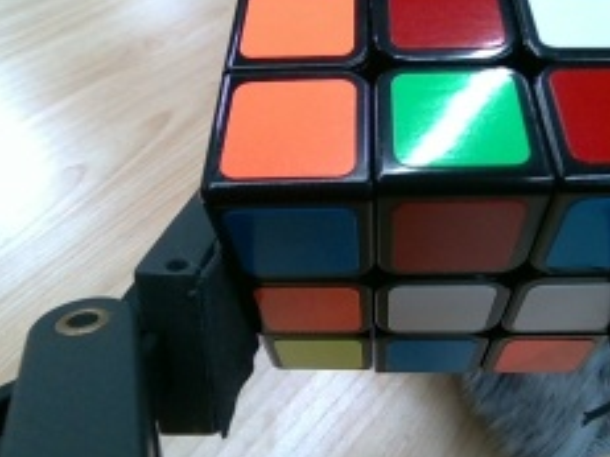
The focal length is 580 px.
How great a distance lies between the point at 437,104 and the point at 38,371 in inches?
2.19

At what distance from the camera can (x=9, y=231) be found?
24.3 cm

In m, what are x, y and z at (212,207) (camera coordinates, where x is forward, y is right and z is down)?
(0.072, -0.011, -0.003)

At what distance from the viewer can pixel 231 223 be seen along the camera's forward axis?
74 mm

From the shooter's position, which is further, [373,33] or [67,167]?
[67,167]

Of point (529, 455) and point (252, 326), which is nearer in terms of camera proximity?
point (252, 326)

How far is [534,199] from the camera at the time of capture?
0.065 metres

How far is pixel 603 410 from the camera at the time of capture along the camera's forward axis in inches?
6.73

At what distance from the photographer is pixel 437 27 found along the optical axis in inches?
3.07

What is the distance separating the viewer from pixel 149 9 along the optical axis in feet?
1.200

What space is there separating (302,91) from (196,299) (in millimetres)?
30

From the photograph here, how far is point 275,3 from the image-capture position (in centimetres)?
8.5

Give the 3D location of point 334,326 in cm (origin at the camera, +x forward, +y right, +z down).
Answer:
(9.5, 0.5, 1.6)

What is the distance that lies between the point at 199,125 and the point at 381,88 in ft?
0.727

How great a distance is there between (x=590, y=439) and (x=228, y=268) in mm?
144

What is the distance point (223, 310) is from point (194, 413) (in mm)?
15

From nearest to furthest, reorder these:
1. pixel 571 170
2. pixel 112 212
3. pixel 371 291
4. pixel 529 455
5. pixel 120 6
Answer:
pixel 571 170 → pixel 371 291 → pixel 529 455 → pixel 112 212 → pixel 120 6

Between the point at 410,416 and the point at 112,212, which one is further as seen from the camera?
the point at 112,212

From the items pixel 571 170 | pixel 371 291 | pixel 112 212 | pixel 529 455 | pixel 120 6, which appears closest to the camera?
pixel 571 170

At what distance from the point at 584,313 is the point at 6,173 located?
253 mm

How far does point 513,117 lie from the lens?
0.069 metres

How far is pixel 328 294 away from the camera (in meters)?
0.087

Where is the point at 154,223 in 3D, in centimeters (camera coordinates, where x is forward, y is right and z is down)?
(24.2, -6.0, -0.3)
